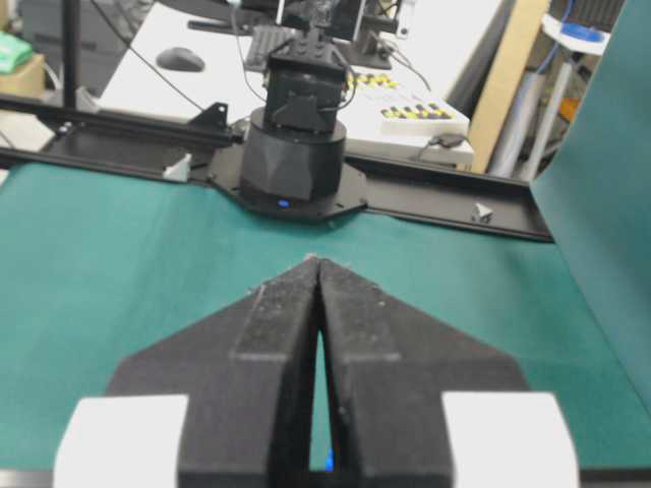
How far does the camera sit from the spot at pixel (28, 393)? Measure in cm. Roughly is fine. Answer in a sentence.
Along the camera's viewing axis, the spot at pixel (28, 393) is 48 cm out.
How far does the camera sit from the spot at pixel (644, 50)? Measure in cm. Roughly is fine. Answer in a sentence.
Along the camera's viewing axis, the spot at pixel (644, 50) is 65 cm out.
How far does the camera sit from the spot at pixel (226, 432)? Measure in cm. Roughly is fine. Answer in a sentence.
Along the camera's viewing axis, the spot at pixel (226, 432) is 8 cm out.
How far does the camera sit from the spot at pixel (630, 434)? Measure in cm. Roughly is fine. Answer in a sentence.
Along the camera's viewing axis, the spot at pixel (630, 434) is 58 cm out.
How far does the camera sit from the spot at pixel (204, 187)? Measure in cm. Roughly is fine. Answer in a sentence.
Along the camera's viewing axis, the spot at pixel (204, 187) is 82 cm out.
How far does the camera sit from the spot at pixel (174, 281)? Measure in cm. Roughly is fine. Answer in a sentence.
Along the camera's viewing axis, the spot at pixel (174, 281) is 64 cm out.
